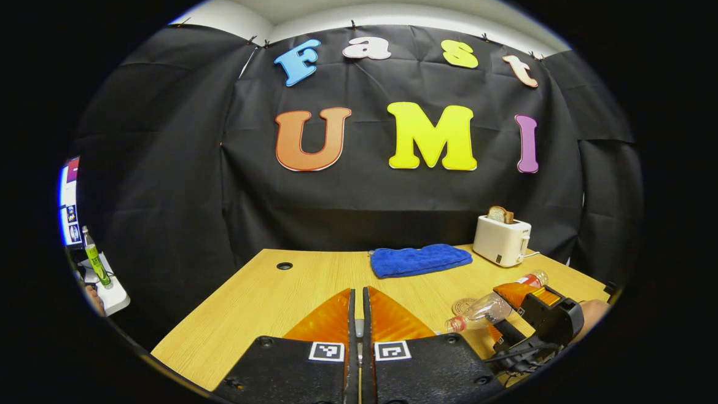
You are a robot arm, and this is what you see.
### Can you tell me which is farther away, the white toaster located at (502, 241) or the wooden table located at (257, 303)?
The white toaster

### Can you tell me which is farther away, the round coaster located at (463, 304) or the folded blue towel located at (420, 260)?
The folded blue towel

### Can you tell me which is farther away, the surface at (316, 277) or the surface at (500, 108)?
The surface at (500, 108)

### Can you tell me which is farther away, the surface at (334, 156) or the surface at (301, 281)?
The surface at (334, 156)

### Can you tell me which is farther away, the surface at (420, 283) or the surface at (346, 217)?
The surface at (346, 217)

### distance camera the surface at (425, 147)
Approx. 0.657 m

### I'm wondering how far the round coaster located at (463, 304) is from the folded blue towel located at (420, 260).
Approx. 0.231 m

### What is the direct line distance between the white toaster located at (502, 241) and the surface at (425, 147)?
Approx. 0.454 m

